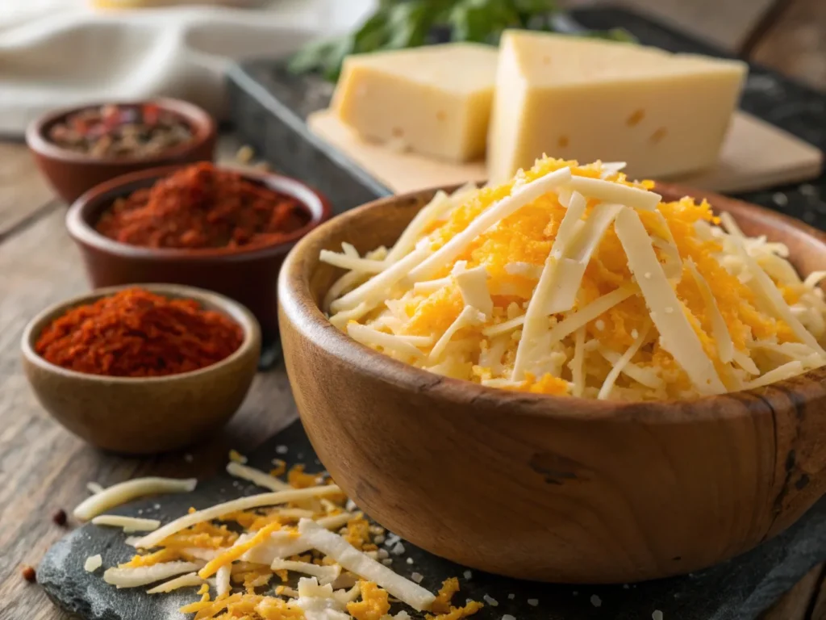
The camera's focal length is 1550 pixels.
What distance is the block of cheese at pixel 609,105 from the camera at? Use cm.

63.8 centimeters

I want to know how far the shredded cheese at pixel 234,508 is from the camera. Use cm.

46.9 centimeters

Give an estimate of the distance between the block of cheese at pixel 609,105 and the shredded cheese at pixel 234,508. Use cm.

26.0 centimeters

Estimate how far from the lens the brown ceramic bowl at pixel 190,263 is. Use cm.

56.2 centimeters

Any idea how far the bowl of paprika at pixel 198,232 is from the brown ceramic bowl at pixel 190,263? Use cm.

2.2 centimeters

Tell me the distance from the viewpoint to the bowl of paprika at pixel 198,232. Use cm.

58.0 centimeters

